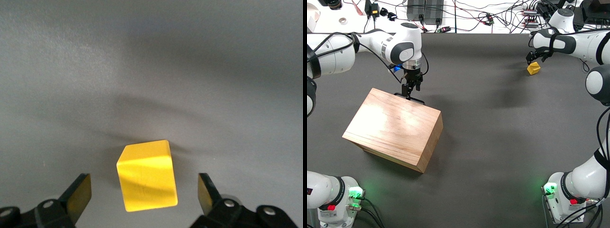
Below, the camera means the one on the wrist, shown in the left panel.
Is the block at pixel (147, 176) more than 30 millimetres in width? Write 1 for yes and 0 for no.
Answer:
1
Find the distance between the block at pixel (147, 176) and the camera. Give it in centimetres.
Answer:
15.8
